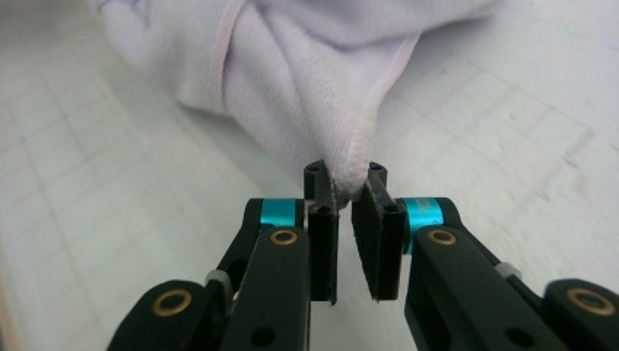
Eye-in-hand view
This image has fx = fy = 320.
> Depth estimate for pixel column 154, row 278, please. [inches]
Estimated at 5.0 in.
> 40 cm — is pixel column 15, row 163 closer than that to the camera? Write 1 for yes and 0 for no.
1
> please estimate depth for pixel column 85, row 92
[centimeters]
It's roughly 18.7 cm from the lens.
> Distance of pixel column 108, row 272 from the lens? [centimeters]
Estimated at 13.0 cm.
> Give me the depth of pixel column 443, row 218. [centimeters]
It's about 7.8 cm away.
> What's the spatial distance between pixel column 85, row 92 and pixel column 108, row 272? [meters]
I'd say 0.117 m.
